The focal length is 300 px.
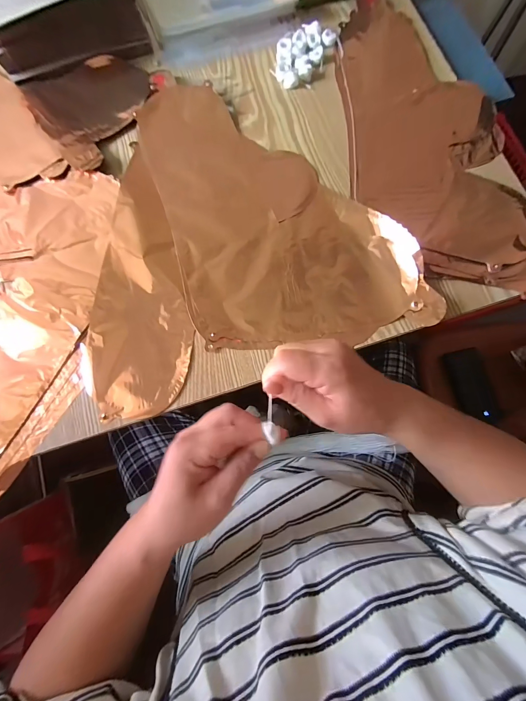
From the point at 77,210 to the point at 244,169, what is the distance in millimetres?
220

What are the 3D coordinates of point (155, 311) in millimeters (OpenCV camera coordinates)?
(-125, -45, 352)

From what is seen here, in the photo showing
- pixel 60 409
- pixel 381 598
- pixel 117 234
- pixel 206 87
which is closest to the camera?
pixel 381 598

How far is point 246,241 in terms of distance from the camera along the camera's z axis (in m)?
0.374

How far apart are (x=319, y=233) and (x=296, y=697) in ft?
1.318

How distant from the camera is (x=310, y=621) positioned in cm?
21.1

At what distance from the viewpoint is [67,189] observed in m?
0.387

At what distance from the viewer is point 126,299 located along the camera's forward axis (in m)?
0.355

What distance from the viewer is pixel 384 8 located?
1.481ft

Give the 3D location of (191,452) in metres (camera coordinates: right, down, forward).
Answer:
(-0.053, 0.075, 0.222)

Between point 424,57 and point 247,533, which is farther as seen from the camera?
point 424,57

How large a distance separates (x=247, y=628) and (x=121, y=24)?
0.865 metres

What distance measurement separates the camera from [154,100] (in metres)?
0.416

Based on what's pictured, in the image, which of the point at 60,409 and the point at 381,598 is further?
the point at 60,409

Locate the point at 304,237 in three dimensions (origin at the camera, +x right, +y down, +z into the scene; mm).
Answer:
(52, -140, 372)

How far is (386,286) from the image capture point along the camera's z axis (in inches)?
13.60

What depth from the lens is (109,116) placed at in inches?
16.95

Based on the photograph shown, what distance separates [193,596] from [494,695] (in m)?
0.236

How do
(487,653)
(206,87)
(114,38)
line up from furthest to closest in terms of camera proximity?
(114,38) → (206,87) → (487,653)

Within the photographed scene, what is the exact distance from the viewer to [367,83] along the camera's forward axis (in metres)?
0.433

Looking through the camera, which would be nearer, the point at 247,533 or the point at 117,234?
the point at 247,533

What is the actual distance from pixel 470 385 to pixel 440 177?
455 mm

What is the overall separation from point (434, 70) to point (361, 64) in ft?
0.355
